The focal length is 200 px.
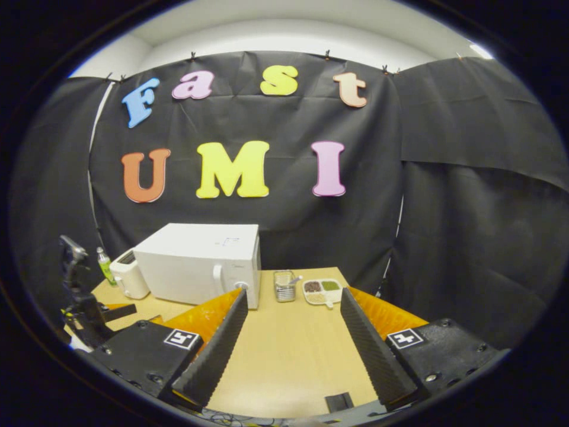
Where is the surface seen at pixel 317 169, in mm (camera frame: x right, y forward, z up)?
(165, 908, 245)

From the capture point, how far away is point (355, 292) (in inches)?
4.98

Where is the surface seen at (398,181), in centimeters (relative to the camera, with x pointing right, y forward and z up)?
(64.9, 94.2, 21.1)

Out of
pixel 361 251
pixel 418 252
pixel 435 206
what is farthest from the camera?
pixel 361 251

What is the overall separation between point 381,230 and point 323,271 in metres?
0.448

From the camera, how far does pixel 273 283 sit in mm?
764

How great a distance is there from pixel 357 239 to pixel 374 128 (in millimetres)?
718

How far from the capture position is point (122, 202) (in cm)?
78.0

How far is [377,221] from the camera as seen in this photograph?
997mm

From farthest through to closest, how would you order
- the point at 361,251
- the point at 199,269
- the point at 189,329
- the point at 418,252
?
the point at 361,251 > the point at 418,252 > the point at 199,269 > the point at 189,329

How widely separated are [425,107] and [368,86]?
1.190 feet

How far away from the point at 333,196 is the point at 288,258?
444mm

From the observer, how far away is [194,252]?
20.58 inches

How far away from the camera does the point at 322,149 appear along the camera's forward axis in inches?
34.93

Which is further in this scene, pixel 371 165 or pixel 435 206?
pixel 371 165

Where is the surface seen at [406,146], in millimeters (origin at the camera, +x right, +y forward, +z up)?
(691, 864, 442)

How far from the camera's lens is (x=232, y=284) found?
548mm

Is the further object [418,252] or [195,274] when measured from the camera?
[418,252]

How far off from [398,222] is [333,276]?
1.816 ft

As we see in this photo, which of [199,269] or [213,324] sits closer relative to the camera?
[213,324]

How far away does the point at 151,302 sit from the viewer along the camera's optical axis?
1.687 feet

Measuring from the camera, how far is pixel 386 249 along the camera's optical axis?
105.3 cm

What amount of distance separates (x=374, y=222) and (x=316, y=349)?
82.2 centimetres
